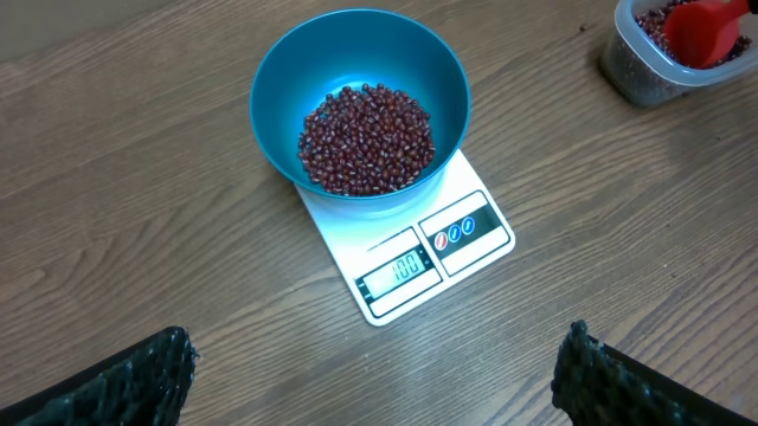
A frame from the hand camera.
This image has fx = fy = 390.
**Move the jaws to point at the bowl near (x=284, y=96): how far each way? Answer in metres.**
left 0.083 meters; up 0.018 meters

**Distance the end effector must still advance to draw even with the bowl near (x=284, y=96)? Answer in metres.**
around 0.270 meters

